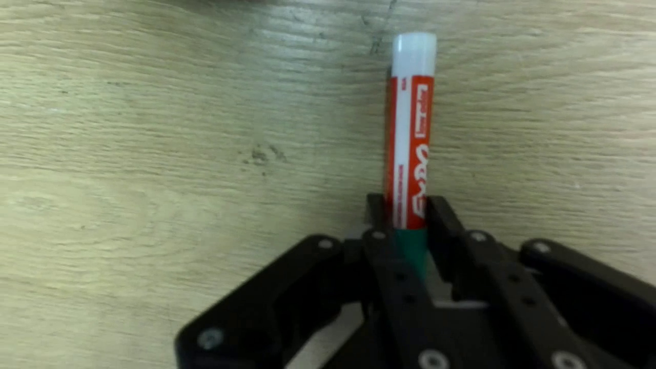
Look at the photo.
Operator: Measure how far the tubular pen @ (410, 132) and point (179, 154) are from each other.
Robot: 11.1 centimetres
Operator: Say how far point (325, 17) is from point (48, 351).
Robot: Looks like 22.6 centimetres.
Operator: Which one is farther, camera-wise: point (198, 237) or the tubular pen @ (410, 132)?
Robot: Point (198, 237) is the farther one.
